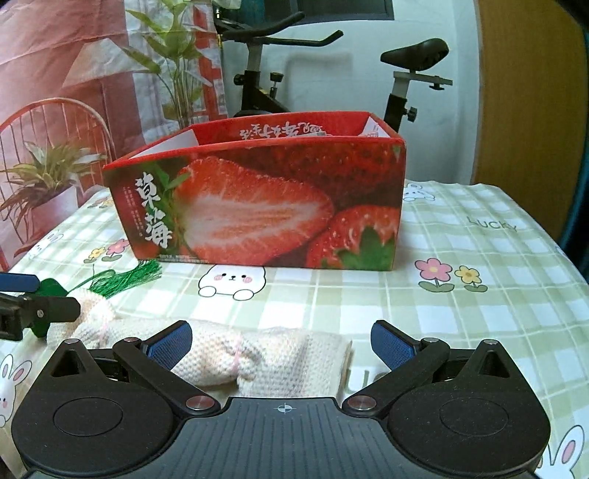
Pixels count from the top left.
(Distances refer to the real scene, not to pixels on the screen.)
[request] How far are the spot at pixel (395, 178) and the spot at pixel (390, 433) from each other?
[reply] ~20.1 centimetres
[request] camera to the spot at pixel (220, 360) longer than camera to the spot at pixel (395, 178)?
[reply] No
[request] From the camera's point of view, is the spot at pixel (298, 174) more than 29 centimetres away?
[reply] No
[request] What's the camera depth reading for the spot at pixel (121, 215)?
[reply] ~28.3 centimetres
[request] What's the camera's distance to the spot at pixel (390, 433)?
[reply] ~4.6 centimetres
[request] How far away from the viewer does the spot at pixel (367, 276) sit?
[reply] ~25.9 centimetres
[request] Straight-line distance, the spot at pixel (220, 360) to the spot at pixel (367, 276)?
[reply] ~16.1 centimetres
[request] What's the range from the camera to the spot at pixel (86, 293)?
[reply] ~22.0 centimetres
